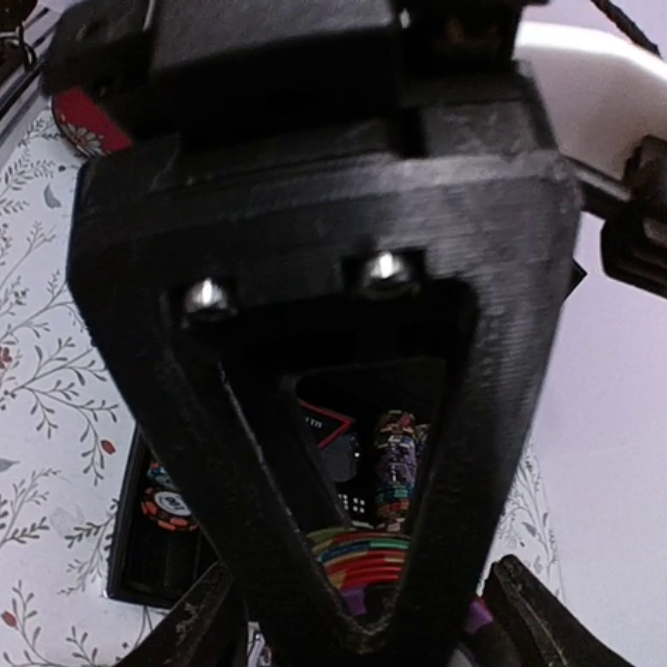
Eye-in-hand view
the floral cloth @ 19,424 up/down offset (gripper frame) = 70 millimeters down
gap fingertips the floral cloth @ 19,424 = 267 millimeters
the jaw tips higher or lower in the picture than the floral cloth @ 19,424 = lower
